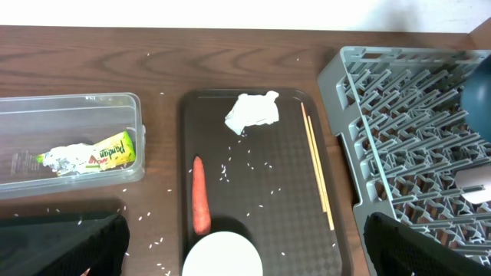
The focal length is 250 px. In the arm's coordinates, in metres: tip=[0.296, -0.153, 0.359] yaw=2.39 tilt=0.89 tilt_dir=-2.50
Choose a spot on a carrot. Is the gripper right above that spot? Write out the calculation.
Carrot: pixel (202, 218)
Spot straight below the gripper: (201, 241)
Offset right in the picture ≈ -0.001 m
Offset up in the picture ≈ 0.035 m
Picture right, in the arm's axes = (cos(yaw), sin(yaw)) = (cos(2.39), sin(2.39)) = (-0.731, 0.683)
Picture up, in the arm's axes = (-sin(yaw), cos(yaw)) = (-0.683, -0.731)
Move = offset right × picture right + offset up × picture up = -0.001 × (-0.731, 0.683) + 0.035 × (-0.683, -0.731) = (-0.023, -0.026) m
New position = tip + move = (0.296, -0.153) + (-0.023, -0.026) = (0.273, -0.179) m
Distance to move = √((-0.023)² + (-0.026)²) = 0.035 m
Lined up (within 0.02 m)? 0.035 ≥ 0.02, so no
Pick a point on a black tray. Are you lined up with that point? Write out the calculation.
Black tray: pixel (285, 226)
Spot straight below the gripper: (201, 241)
Offset right in the picture ≈ 0.153 m
Offset up in the picture ≈ 0.028 m
Picture right, in the arm's axes = (cos(yaw), sin(yaw)) = (cos(2.39), sin(2.39)) = (-0.731, 0.683)
Picture up, in the arm's axes = (-sin(yaw), cos(yaw)) = (-0.683, -0.731)
Move = offset right × picture right + offset up × picture up = 0.153 × (-0.731, 0.683) + 0.028 × (-0.683, -0.731) = (-0.131, 0.084) m
New position = tip + move = (0.296, -0.153) + (-0.131, 0.084) = (0.165, -0.069) m
Distance to move = √((-0.131)² + 0.084²) = 0.156 m
Lined up (within 0.02 m)? 0.156 ≥ 0.02, so no
